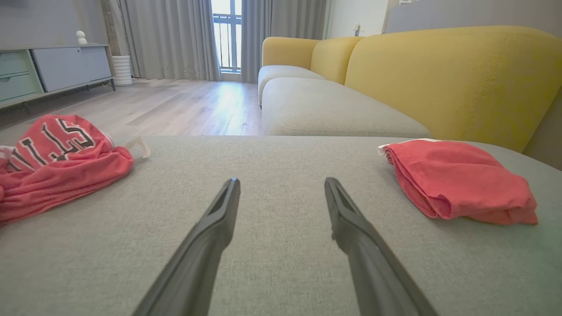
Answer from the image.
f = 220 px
(1) what is distance between point <304, 224> and point <94, 185>
(Unit: inches) Roughly is fine.
Solution: A string stretched from point <304, 224> to point <94, 185> would measure 10 in.
(2) Check whether the distance from the camera to point <58, 20> exceeds 50 in.
Solution: Yep
(3) Please report the distance between the lens and point <82, 26>. (Unit: inches) Roughly is fine.
Solution: The distance from the camera to point <82, 26> is 91 in.
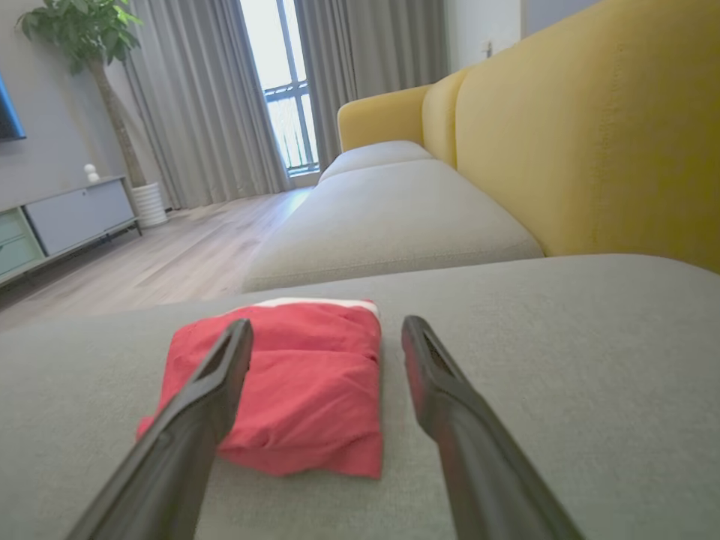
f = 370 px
(4) what is distance between point <402, 236> and point <547, 51>
(Unit: inches) Roughly is fine.
Solution: A string stretched from point <402, 236> to point <547, 51> would measure 16 in.
(5) Check whether the distance from the camera to point <374, 520> exceeds 14 in.
Solution: Nope
(6) Please report the distance between the lens and point <547, 51>. (Unit: inches) Roughly is fine.
Solution: The distance from the camera to point <547, 51> is 27 in.
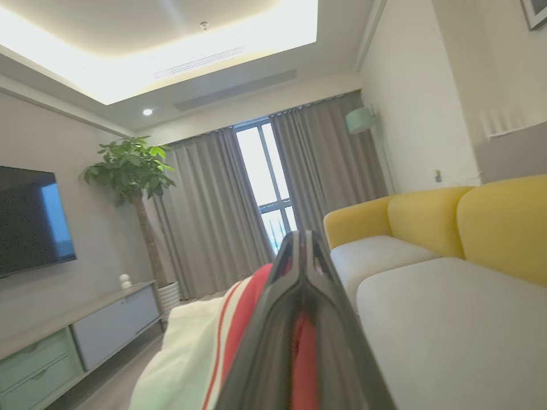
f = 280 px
(7) what is distance between point <133, 290> and point <224, 173>
(Unit: inches) Roughly is fine.
Solution: A string stretched from point <133, 290> to point <224, 173> would measure 72 in.
(8) Check whether the distance from the camera to point <523, 200> exceeds 25 in.
Solution: Yep
(9) Please report the distance between the lens and point <249, 54>. (Unit: inches) Roughly is fine.
Solution: The distance from the camera to point <249, 54> is 113 in.
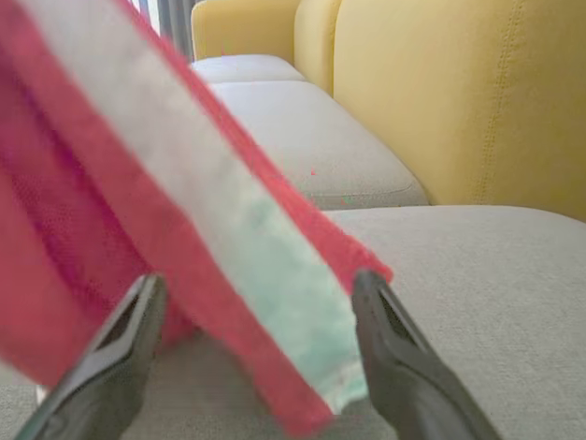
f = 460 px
(10) what is distance between point <203, 253> and point <512, 274>
(Unit: inches) Roughly is fine.
Solution: A string stretched from point <203, 253> to point <512, 274> would measure 11 in.
(11) Check whether the distance from the camera to point <456, 217> exceeds 43 in.
Solution: Nope
(12) Please report the distance between the lens and point <331, 169>. (Unit: inches) Roughly is fine.
Solution: The distance from the camera to point <331, 169> is 28 in.
